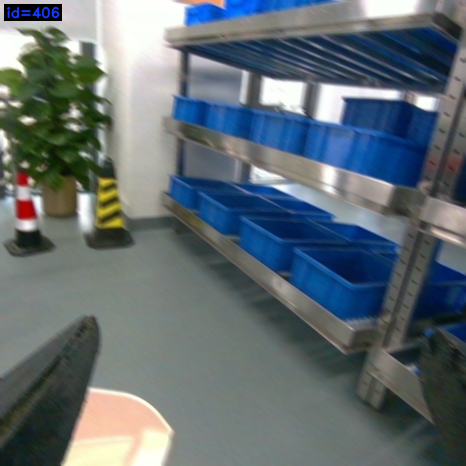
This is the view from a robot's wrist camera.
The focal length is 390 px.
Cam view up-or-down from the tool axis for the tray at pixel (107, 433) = down
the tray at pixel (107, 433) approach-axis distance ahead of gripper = 82 millimeters
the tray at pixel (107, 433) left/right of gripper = left
